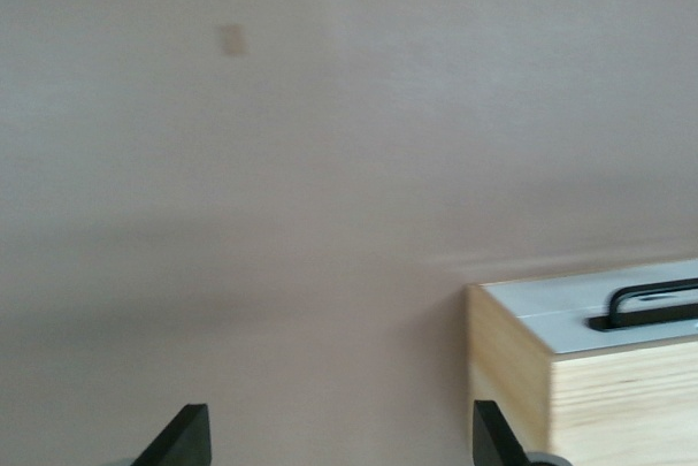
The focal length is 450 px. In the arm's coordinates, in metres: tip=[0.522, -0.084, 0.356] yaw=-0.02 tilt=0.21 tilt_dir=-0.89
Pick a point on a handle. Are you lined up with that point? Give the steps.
Handle: at (635, 291)
Going straight down, the gripper lands at: (319, 219)
Error right in the image ≈ 0.288 m
Error up in the image ≈ -0.050 m
Image right, in the arm's axes = (cos(yaw), sin(yaw)) = (cos(-0.02), sin(-0.02)) = (1.000, -0.020)
Image up, in the arm's axes = (-sin(yaw), cos(yaw)) = (0.020, 1.000)
Move = error right · image right + error up · image up = 0.288 · (1.000, -0.020) + (-0.050) · (0.020, 1.000) = (0.287, -0.056) m
Goal = tip + move = (0.522, -0.084) + (0.287, -0.056) = (0.809, -0.140) m
Distance to move = √(0.287² + (-0.056)²) = 0.292 m
Lined up (within 0.02 m)? 0.292 ≥ 0.02, so no
